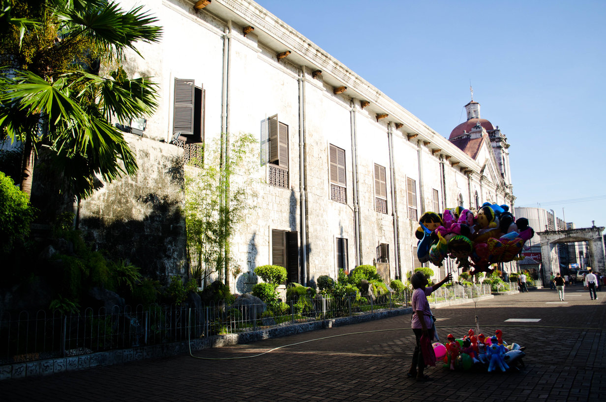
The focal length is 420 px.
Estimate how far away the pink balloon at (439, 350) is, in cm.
636.3
